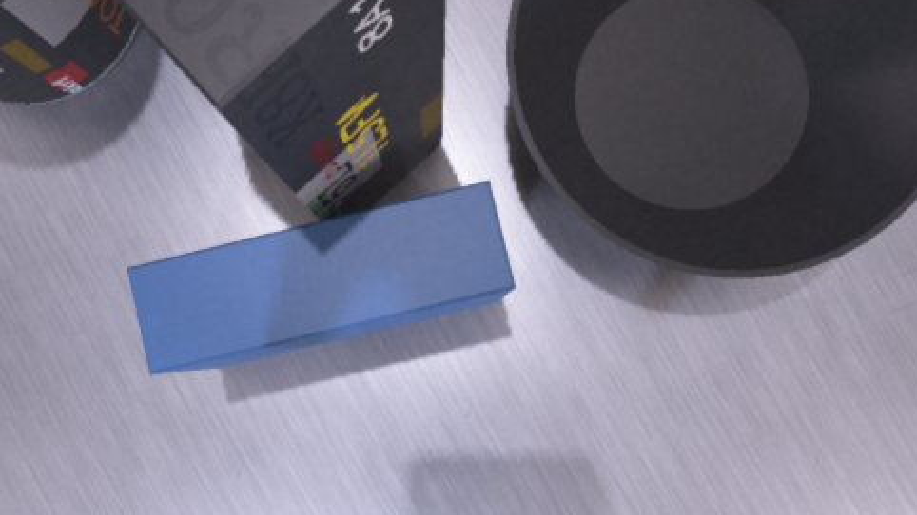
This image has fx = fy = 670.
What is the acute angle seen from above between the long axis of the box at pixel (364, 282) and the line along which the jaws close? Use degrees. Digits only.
13
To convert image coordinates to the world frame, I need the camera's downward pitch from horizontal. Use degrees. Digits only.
82
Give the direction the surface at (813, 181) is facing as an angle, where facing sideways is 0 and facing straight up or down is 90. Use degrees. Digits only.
36
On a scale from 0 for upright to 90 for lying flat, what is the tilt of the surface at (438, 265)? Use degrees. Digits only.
90
